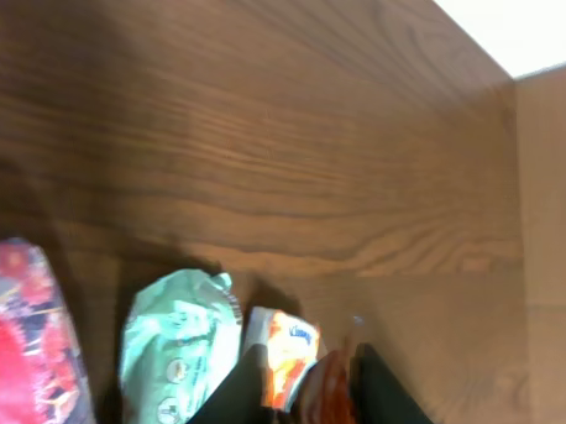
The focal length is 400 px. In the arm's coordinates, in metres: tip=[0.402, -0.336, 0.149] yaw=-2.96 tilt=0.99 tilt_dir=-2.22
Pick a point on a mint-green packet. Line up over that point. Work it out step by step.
Mint-green packet: pixel (183, 329)
Going straight down, the gripper lands at: (73, 319)
Gap right in the picture ≈ 0.039 m
Gap up in the picture ≈ -0.004 m
Picture right, in the arm's axes = (cos(yaw), sin(yaw)) = (cos(-2.96), sin(-2.96)) = (-0.984, -0.181)
Picture up, in the arm's axes = (-sin(yaw), cos(yaw)) = (0.181, -0.984)
Move = gap right × picture right + gap up × picture up = 0.039 × (-0.984, -0.181) + (-0.004) × (0.181, -0.984) = (-0.039, -0.003) m
New position = tip + move = (0.402, -0.336) + (-0.039, -0.003) = (0.363, -0.339) m
Length of the move = √((-0.039)² + (-0.003)²) = 0.039 m
Already lined up (within 0.02 m)? 0.039 ≥ 0.02, so no
